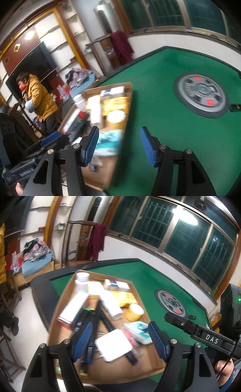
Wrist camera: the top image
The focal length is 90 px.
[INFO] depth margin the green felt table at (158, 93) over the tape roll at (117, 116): 6.2 cm
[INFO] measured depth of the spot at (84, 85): 154.8 cm
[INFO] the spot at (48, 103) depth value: 95.5 cm
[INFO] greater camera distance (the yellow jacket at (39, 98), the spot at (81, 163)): the yellow jacket at (39, 98)
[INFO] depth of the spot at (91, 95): 36.7 cm
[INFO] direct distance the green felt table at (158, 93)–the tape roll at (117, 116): 15.8 cm
